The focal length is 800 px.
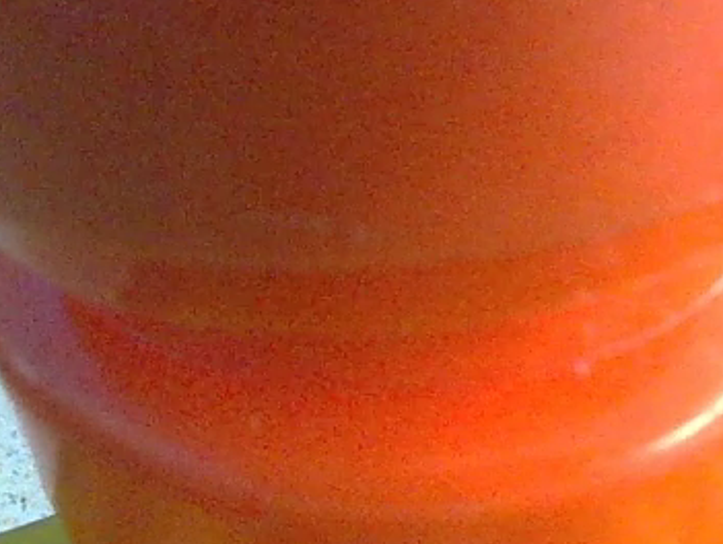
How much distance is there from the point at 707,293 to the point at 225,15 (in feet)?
0.114

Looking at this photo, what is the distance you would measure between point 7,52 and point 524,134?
0.028 metres

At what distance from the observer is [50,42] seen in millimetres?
42

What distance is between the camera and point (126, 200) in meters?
0.046

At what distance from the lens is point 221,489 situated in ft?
0.159

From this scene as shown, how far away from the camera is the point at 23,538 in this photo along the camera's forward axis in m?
0.078

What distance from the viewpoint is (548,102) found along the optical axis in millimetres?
42

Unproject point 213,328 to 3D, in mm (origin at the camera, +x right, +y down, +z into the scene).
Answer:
(-9, 3, 50)

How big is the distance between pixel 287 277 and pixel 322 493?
0.042 feet

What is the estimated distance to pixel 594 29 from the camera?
0.132 ft

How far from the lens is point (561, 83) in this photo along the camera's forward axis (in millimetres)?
41

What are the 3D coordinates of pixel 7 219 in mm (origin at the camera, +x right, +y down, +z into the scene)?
(-22, -3, 51)

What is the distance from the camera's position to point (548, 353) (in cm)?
4.9

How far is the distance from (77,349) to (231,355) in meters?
0.011

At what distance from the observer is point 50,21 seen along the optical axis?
42mm

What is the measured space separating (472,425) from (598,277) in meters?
0.012

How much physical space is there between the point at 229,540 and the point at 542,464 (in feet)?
0.065

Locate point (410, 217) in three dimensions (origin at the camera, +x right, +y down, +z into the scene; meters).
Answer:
(0.003, -0.003, 0.044)
